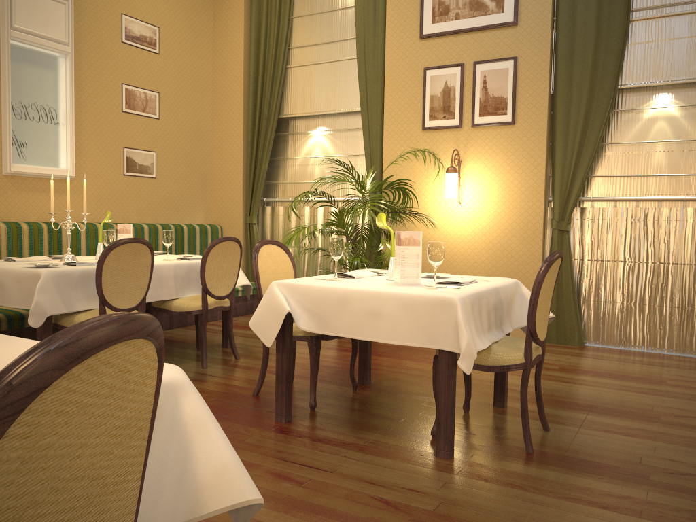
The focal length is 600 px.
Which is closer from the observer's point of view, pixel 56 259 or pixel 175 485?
pixel 175 485

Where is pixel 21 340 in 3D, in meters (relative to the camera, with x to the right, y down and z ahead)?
(-0.82, 0.20, 1.51)

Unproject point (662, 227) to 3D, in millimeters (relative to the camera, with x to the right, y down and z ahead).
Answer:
(2706, -290, 5189)

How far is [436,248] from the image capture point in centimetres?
286

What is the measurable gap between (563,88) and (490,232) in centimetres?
144

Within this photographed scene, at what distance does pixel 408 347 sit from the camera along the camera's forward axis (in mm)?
5229

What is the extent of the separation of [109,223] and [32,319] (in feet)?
9.11

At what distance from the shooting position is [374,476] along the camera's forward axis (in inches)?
100

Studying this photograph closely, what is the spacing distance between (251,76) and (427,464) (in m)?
5.52

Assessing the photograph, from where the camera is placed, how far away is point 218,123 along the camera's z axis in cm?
737

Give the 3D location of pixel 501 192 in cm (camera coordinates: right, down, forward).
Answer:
(145, -65, 568)

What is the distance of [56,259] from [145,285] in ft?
3.52

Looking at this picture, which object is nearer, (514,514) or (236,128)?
(514,514)

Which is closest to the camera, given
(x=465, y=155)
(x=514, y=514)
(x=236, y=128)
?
(x=514, y=514)

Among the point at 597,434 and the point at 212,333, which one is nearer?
the point at 597,434

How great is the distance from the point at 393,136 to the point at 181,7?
2949 mm

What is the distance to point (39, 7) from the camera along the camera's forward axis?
17.6ft

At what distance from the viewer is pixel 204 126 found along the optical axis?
23.9 feet

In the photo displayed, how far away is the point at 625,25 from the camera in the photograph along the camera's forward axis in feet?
16.8

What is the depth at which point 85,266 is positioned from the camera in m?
3.91

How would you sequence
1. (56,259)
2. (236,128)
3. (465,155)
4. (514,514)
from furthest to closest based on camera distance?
1. (236,128)
2. (465,155)
3. (56,259)
4. (514,514)

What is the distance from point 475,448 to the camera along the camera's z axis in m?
2.88

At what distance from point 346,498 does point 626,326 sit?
3919mm
